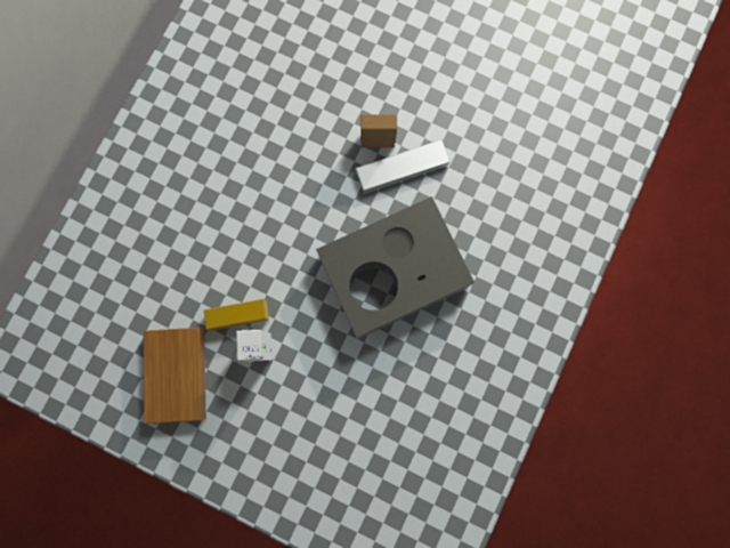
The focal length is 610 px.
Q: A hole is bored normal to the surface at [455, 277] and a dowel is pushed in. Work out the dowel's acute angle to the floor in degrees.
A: 90
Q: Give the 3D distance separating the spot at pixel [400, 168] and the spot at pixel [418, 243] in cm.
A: 8.7
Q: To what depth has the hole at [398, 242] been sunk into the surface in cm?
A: 0.4
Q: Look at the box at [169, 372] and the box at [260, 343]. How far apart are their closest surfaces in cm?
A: 4.4
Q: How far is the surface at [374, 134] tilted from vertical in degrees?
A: 1
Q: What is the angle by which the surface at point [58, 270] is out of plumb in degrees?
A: 90
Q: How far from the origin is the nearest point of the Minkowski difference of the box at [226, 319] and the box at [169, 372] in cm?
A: 0.7
